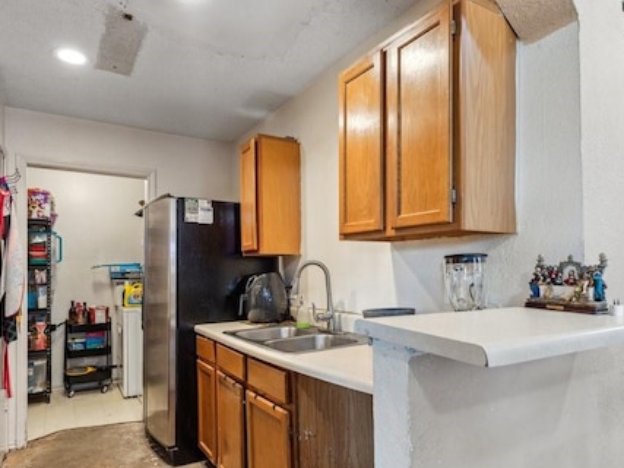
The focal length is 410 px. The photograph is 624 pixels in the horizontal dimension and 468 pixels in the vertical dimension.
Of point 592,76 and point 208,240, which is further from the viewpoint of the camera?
point 208,240

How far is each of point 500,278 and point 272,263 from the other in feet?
6.19

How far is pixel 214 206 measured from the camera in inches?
110

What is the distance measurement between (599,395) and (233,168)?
128 inches

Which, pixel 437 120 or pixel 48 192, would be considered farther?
pixel 48 192

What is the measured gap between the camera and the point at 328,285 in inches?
94.7

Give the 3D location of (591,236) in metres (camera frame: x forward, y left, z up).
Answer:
(1.18, -0.79, -0.01)

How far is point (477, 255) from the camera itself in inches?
57.9

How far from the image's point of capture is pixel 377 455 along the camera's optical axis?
868mm

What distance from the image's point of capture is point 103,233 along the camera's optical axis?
4.57m

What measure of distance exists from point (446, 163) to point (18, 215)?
2891mm

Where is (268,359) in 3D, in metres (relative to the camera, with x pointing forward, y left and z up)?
(1.71, 0.19, -0.54)

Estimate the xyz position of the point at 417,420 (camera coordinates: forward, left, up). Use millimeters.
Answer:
(803, -211, -376)

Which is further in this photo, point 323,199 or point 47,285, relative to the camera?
point 47,285

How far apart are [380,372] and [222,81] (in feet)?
7.66

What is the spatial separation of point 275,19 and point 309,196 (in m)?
1.07

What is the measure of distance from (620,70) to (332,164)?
4.77ft

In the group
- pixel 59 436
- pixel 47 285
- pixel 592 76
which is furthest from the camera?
pixel 47 285

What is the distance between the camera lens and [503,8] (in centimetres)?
131

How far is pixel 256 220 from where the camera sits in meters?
2.74

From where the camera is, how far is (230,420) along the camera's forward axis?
2073 millimetres

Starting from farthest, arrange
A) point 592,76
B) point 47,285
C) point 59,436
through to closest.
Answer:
point 47,285 → point 59,436 → point 592,76

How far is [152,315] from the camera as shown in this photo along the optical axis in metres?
2.87
